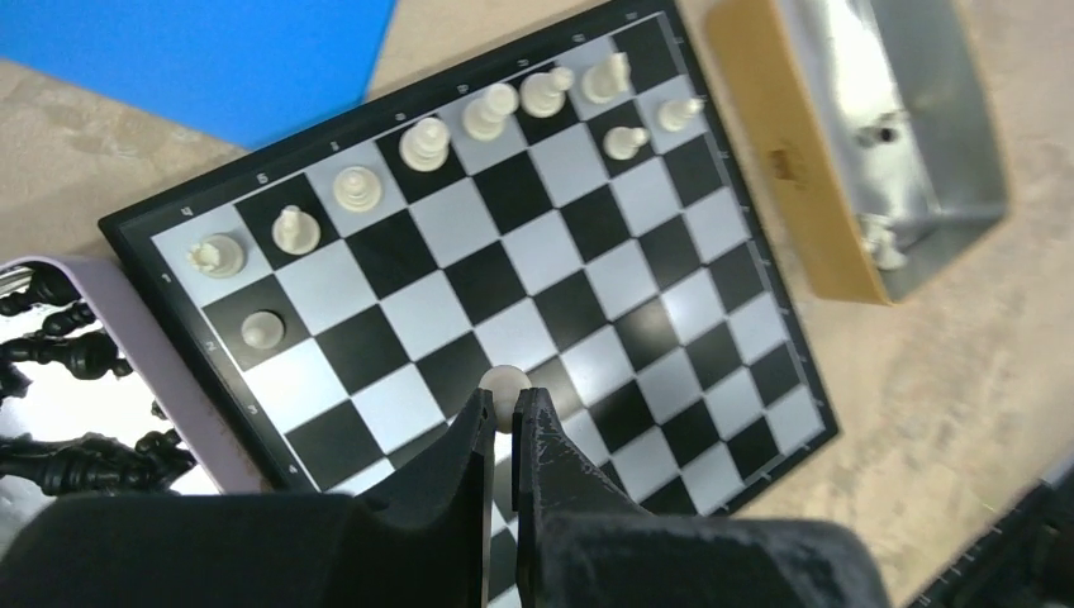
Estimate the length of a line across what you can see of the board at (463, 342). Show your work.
True span ≈ 27.7 cm
Endpoints: (244, 435), (757, 220)
Apparent span = √((757 − 244)² + (435 − 220)²) = 556 px
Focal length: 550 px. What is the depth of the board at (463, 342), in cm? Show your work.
Distance from the camera = focal length × true span ÷ apparent span = 550 × 27.7 ÷ 556 = 27.4 cm
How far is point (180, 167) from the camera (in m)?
0.229
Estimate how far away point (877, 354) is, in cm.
36.1
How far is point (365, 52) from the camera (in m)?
0.244
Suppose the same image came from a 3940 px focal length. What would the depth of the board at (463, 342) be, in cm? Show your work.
Distance from the camera = focal length × true span ÷ apparent span = 3940 × 27.7 ÷ 556 = 196.3 cm
